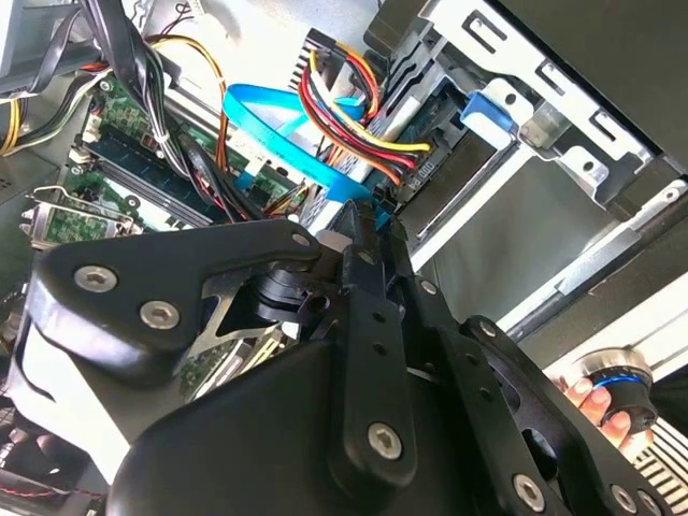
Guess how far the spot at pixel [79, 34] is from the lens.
22.7 cm
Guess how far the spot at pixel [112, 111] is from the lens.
28.5 cm
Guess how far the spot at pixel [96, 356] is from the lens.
6.5 cm
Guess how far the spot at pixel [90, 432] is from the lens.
6.6 cm
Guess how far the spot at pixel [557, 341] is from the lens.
16.0 cm
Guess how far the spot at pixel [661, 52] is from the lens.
10.6 cm
